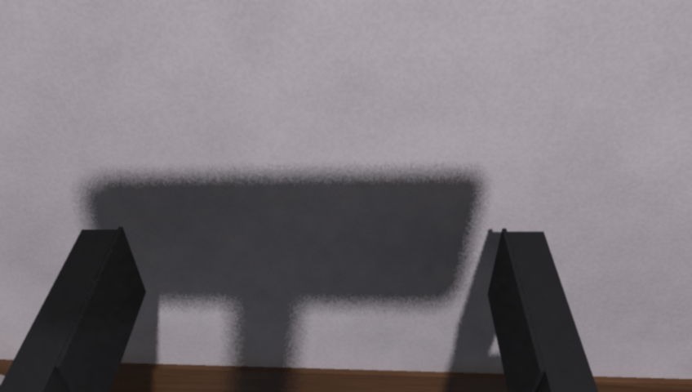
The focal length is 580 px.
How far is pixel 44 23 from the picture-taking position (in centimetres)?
10.8

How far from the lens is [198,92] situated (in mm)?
114

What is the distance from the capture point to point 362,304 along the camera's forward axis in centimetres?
15.1

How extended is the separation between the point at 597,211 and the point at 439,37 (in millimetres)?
54

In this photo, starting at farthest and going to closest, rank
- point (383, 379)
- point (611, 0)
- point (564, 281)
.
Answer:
point (383, 379) > point (564, 281) > point (611, 0)

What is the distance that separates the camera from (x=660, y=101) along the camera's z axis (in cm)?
10.7

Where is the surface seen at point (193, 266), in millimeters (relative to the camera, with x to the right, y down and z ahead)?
(-39, 18, 147)

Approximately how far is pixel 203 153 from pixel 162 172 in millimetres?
11

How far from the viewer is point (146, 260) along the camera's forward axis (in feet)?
0.484

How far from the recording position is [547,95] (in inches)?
4.25

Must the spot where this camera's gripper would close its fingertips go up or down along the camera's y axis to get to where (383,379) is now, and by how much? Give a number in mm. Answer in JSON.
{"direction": "down", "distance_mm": 39}

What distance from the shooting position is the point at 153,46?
0.109 metres

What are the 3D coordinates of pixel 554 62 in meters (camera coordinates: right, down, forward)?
(0.037, -0.024, 0.104)

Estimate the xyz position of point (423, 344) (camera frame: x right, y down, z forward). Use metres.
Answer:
(0.021, 0.041, 0.160)

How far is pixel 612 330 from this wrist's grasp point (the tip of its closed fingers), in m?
0.081

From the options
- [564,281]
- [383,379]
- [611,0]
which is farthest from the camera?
[383,379]

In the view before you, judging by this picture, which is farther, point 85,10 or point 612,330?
point 612,330

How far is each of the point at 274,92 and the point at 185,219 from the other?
4.2 centimetres

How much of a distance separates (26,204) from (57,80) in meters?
0.039

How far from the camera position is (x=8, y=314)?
6.61 inches

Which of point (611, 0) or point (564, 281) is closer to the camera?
point (611, 0)

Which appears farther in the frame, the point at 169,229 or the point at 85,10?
the point at 169,229

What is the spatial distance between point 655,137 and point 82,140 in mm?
116

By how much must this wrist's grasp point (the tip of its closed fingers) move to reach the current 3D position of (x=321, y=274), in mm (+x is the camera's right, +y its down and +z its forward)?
(1, 5, 17)

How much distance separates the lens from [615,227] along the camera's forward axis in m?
0.127

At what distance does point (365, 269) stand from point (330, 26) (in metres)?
0.062

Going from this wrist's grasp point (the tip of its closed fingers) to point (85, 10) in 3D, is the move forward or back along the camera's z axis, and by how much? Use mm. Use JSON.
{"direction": "back", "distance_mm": 23}
